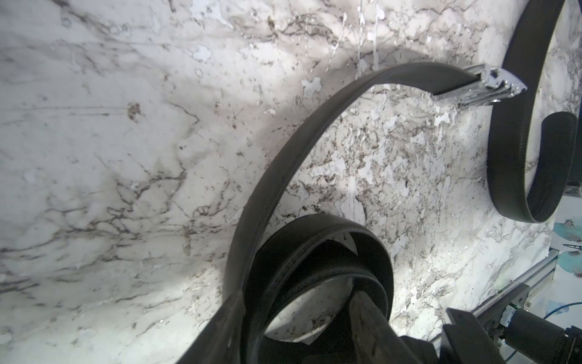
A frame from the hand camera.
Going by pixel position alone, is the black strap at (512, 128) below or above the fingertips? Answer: above
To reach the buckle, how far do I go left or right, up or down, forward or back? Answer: right by 7.2 inches; up by 3.2 inches; forward by 5.4 inches
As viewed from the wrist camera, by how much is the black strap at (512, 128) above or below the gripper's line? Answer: up by 1.5 inches
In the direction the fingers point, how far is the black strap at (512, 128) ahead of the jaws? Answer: 7.0 inches
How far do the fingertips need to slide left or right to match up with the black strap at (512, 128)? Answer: right by 10.1 inches
